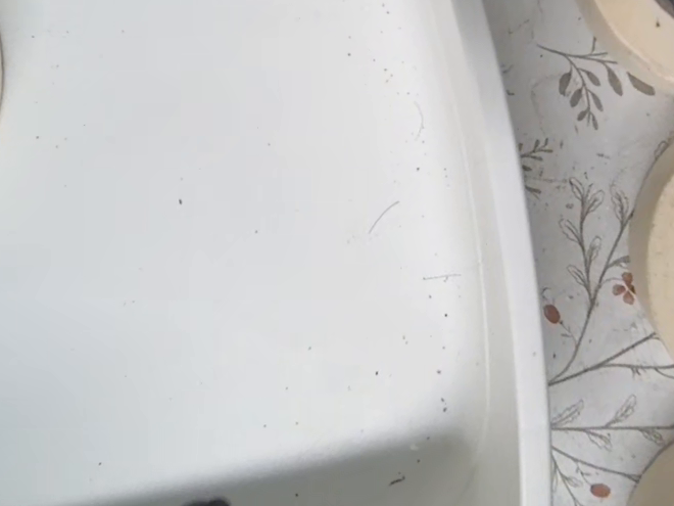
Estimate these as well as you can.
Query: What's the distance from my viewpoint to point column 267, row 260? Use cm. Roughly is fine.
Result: 31
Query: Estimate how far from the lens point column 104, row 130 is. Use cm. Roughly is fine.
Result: 32
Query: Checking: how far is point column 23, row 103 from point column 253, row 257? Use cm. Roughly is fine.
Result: 12
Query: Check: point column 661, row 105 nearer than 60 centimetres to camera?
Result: yes
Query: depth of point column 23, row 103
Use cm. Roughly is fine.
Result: 32
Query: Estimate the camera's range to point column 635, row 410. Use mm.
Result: 278
